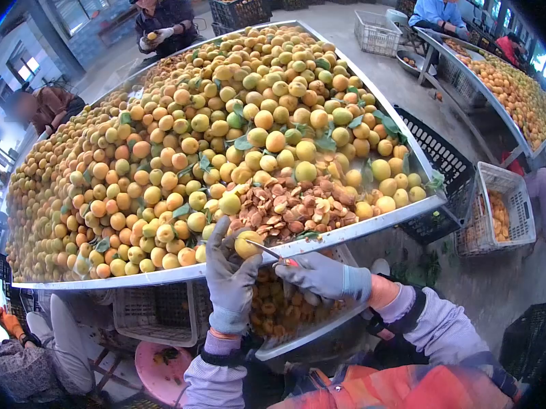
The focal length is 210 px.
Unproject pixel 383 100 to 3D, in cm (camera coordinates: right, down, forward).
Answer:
(31.9, -29.6, 48.5)

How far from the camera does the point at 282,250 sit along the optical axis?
36.0 centimetres

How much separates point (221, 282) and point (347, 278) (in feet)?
0.556

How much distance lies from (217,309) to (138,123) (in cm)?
60.6

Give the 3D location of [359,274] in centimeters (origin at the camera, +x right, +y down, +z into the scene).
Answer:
(11.7, 9.5, 25.6)

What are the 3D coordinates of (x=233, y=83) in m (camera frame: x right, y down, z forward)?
(-0.114, -0.356, 0.533)

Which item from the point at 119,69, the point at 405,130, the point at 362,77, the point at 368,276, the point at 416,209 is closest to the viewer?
the point at 368,276

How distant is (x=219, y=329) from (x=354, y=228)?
0.281 m

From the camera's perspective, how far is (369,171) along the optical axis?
16.51 inches

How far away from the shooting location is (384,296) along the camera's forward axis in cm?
24.2

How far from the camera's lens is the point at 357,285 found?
248mm

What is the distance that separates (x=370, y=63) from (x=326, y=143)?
5.361 feet

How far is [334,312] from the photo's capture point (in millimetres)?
553

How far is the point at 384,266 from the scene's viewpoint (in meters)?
0.733

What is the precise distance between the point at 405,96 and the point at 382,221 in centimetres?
151.6

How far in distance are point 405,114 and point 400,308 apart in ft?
2.669

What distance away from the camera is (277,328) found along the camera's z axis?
575mm

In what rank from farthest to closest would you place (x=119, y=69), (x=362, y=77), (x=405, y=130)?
(x=119, y=69) → (x=362, y=77) → (x=405, y=130)

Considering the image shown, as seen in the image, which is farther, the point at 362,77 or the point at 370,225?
the point at 362,77

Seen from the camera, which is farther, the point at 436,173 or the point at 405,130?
the point at 405,130

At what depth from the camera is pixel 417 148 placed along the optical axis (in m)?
0.404

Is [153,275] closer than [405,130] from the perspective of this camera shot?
Yes

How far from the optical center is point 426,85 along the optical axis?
48.72 inches
